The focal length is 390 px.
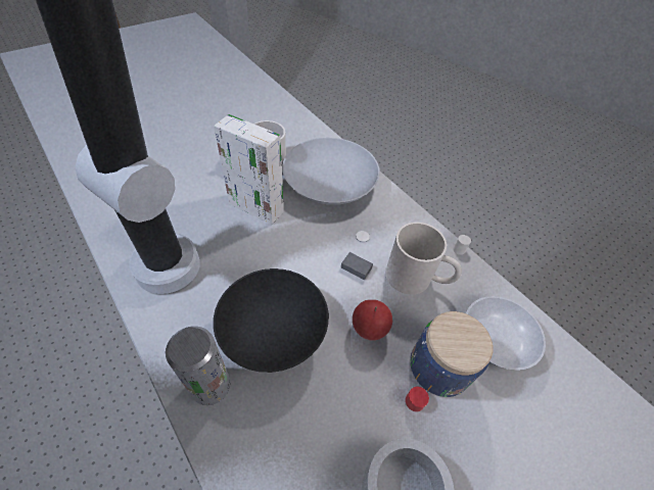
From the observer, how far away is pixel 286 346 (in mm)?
569

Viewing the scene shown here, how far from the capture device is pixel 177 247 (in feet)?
1.960

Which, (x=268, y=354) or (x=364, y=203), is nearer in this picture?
(x=268, y=354)

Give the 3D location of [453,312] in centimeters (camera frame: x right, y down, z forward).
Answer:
(16.8, 9.0, 51.6)

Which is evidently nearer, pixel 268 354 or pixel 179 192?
pixel 268 354

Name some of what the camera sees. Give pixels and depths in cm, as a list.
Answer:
- cylinder [417, 399]: 51.5 cm
- bowl [271, 320]: 59.4 cm
- mug [415, 271]: 58.9 cm

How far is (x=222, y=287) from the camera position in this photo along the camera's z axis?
62.9cm

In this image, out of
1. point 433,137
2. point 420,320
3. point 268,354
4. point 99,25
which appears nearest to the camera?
point 99,25

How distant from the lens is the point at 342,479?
47.3 centimetres

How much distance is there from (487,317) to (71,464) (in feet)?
3.761

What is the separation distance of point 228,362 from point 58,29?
16.82 inches

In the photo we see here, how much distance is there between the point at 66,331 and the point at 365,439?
1.194 meters

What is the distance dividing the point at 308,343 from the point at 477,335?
23.1cm

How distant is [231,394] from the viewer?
527 mm

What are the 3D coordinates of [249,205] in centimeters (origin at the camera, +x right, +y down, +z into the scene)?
(-14.1, -7.2, 71.0)

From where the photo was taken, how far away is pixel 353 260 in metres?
0.659

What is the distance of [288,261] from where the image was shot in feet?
2.192

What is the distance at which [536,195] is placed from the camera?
181.8 centimetres
